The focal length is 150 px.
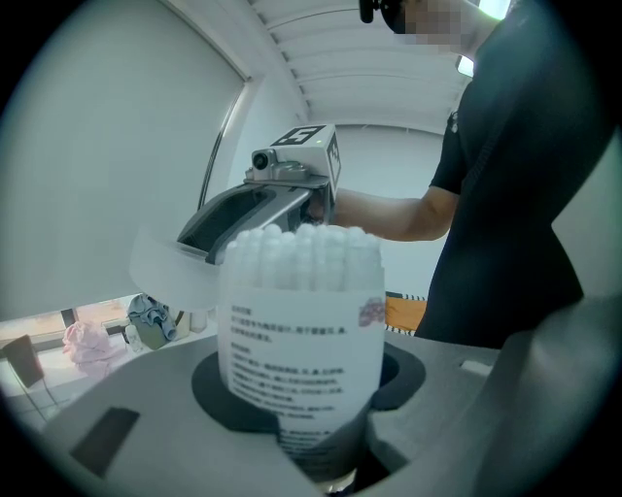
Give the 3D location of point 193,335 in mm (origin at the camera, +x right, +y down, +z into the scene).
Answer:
(-811, 611, 777)

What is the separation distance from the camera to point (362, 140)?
1713 mm

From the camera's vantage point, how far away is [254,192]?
0.131 meters

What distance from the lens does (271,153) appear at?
0.131 meters

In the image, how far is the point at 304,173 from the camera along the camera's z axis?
12.7cm

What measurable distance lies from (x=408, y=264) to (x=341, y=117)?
2200 millimetres

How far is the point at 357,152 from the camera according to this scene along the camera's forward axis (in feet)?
5.723

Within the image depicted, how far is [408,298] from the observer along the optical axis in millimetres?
1480

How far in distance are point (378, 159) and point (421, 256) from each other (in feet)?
4.437

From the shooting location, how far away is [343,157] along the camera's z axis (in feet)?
5.919

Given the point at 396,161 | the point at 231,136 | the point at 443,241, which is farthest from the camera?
the point at 396,161

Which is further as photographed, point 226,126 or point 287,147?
point 226,126

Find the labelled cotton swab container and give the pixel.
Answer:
(302, 354)

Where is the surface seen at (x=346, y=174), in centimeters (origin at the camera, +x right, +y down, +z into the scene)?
(48.8, -99.2, 179.8)

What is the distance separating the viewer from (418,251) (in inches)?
59.42

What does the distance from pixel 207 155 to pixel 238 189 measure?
4.346 feet

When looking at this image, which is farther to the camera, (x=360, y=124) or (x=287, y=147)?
(x=360, y=124)

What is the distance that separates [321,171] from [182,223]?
1250mm
